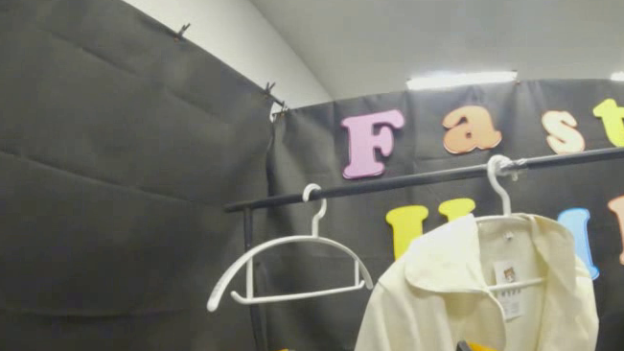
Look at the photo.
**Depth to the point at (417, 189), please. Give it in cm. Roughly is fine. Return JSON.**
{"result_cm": 111}

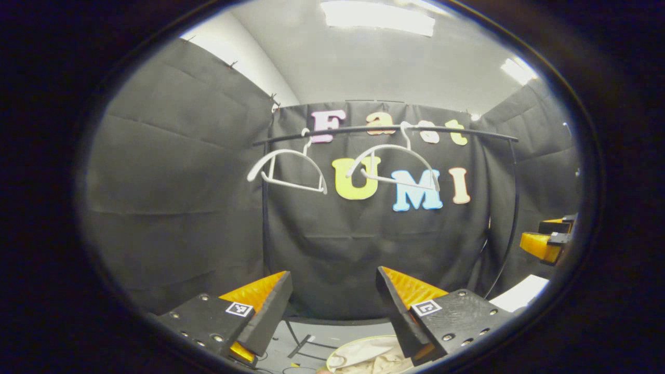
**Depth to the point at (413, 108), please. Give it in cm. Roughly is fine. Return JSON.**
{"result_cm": 120}

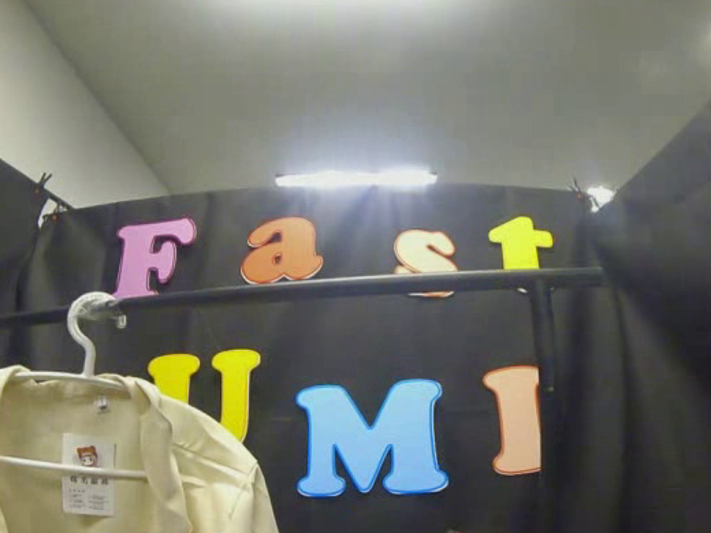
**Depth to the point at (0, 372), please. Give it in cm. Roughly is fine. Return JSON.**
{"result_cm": 28}

